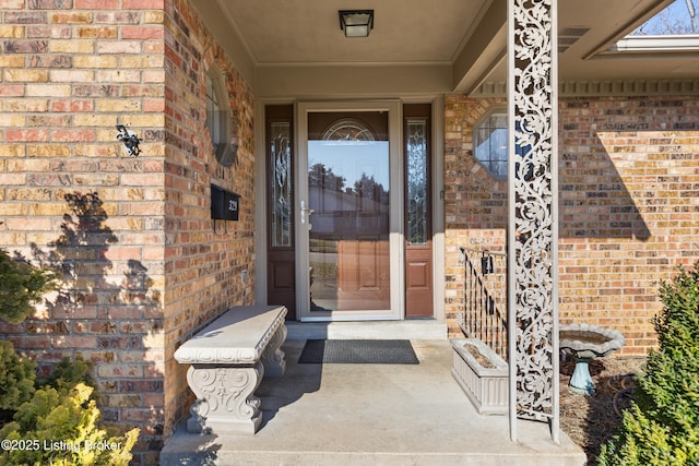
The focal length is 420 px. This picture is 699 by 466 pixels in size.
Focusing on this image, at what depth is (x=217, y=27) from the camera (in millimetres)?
3059

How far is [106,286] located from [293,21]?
8.06ft

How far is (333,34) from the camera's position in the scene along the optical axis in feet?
11.8

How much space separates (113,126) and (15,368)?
122cm

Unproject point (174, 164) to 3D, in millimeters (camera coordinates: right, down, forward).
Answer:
(-953, -374, 2285)

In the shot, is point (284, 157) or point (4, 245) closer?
point (4, 245)

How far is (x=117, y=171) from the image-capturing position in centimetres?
219

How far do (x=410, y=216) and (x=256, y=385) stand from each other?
2670mm

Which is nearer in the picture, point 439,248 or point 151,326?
point 151,326

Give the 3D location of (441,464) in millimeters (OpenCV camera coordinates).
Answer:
(458, 1149, 2086)

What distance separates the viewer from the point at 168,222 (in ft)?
7.23

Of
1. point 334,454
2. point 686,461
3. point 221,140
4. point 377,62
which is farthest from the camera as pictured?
point 377,62

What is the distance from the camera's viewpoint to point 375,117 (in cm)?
443

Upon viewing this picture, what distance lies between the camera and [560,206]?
14.3ft

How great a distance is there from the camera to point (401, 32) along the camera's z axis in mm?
3574

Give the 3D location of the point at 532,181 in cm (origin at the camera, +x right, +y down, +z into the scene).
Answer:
(99, -28, 228)

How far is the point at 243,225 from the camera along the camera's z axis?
380cm

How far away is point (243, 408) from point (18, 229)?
1493mm

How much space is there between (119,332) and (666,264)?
16.4 feet

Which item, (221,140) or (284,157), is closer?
(221,140)

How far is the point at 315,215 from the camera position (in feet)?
14.5

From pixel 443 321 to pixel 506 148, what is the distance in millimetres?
1874

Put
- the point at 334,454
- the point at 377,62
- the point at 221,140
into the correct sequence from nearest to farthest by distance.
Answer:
the point at 334,454 < the point at 221,140 < the point at 377,62
